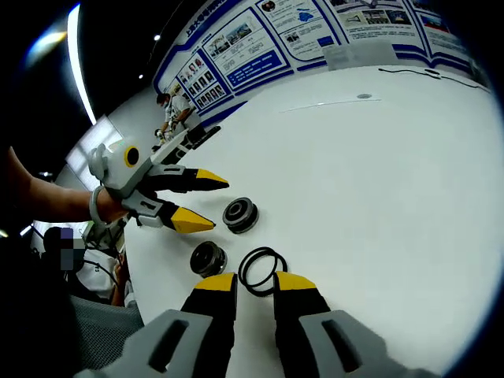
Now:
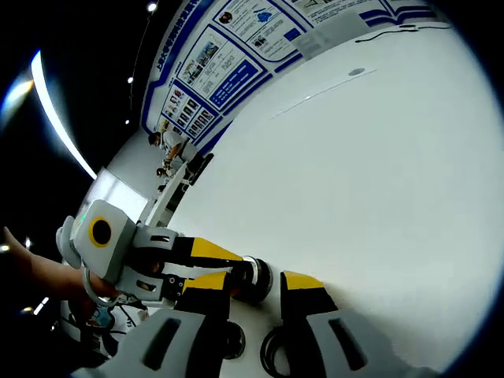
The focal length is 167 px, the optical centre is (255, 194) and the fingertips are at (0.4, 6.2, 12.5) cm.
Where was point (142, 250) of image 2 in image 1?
[154, 178]
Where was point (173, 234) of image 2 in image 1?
[183, 167]
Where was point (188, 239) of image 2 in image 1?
[193, 170]
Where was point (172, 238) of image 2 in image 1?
[182, 169]
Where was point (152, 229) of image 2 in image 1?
[164, 166]
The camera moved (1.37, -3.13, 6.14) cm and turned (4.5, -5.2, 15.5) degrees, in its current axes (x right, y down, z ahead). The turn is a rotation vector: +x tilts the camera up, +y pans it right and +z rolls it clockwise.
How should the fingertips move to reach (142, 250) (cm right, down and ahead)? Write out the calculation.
Same point in image 1: (154, 178)
Lens distortion: too large to triangulate
Estimated depth ~ 13.7 cm
Right of the camera ~ -11.8 cm
Down from the camera ~ 5.9 cm
From the fingertips = (right, down, depth) - fingertips = (-11.8, 5.9, 13.7) - (0.4, 6.2, 12.5) = (-12.2, -0.3, 1.2) cm
Between the fingers? no
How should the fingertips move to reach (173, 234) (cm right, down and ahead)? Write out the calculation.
Same point in image 1: (183, 167)
Lens distortion: too large to triangulate
Estimated depth ~ 14.8 cm
Right of the camera ~ -8.1 cm
Down from the camera ~ 4.0 cm
From the fingertips = (right, down, depth) - fingertips = (-8.1, 4.0, 14.8) - (0.4, 6.2, 12.5) = (-8.5, -2.2, 2.3) cm
Between the fingers? no
